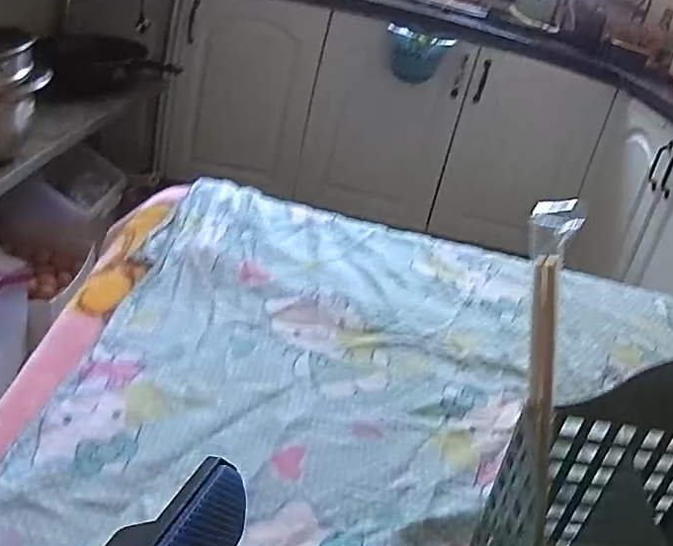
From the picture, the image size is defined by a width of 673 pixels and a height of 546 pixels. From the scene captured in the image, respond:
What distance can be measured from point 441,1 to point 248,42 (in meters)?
0.57

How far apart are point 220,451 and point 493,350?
0.811ft

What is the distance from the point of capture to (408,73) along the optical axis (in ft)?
4.97

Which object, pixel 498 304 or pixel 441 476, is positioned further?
pixel 498 304

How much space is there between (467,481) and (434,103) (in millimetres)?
1405

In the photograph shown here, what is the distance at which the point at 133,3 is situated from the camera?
154.9cm

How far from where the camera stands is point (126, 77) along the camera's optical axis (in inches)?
56.17

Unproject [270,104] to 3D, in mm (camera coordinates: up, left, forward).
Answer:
(469, 199, 1668)

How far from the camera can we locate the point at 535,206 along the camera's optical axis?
173.2 centimetres

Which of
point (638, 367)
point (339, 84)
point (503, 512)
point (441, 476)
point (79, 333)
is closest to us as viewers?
point (503, 512)

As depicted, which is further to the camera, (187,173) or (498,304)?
(187,173)

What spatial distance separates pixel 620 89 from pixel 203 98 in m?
1.18

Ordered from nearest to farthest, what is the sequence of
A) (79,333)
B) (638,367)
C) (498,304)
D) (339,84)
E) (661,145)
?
(79,333)
(638,367)
(498,304)
(661,145)
(339,84)

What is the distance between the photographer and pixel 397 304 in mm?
528

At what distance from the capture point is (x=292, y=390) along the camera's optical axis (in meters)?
0.41

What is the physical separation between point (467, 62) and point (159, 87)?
32.81 inches

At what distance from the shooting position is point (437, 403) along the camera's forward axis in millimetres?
425

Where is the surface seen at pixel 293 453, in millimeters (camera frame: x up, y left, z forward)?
(-110, 30, 365)

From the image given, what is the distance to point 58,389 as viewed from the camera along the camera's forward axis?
370mm

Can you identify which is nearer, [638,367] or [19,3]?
[638,367]

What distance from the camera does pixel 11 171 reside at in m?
0.95

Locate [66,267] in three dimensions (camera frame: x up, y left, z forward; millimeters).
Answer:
(18, 587, 1222)

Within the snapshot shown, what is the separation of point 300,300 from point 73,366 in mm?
197
